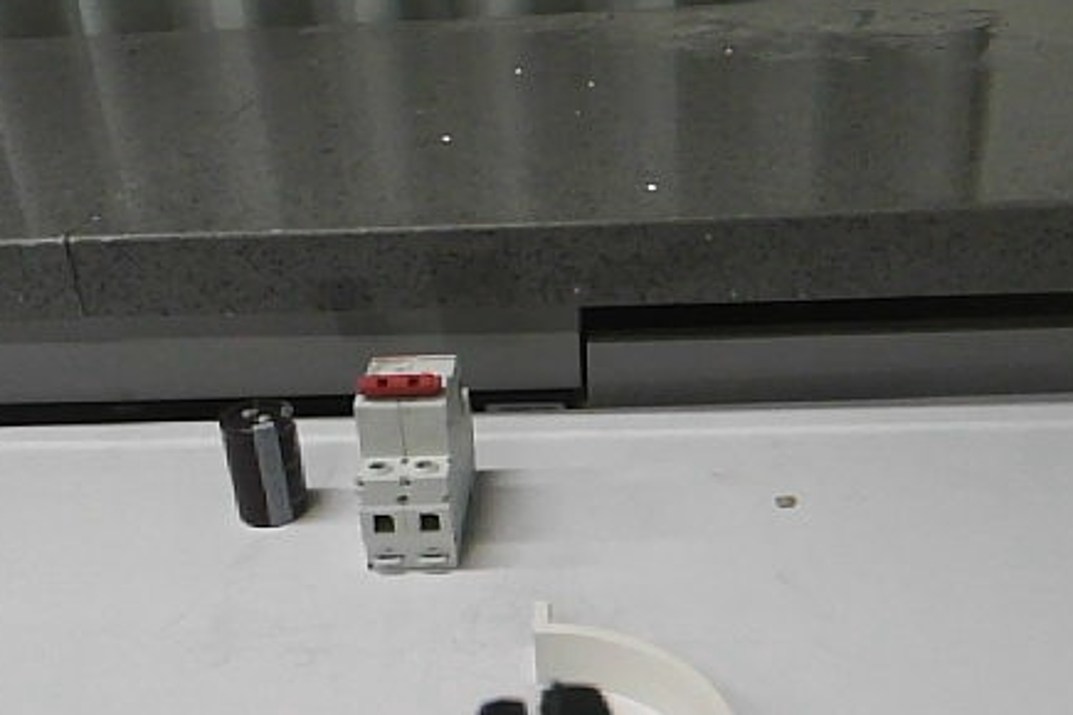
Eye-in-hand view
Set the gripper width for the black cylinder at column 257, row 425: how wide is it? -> 2.7 centimeters.
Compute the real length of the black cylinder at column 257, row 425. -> 5.2 centimeters.
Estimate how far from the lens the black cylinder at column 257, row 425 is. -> 48.8 centimeters.
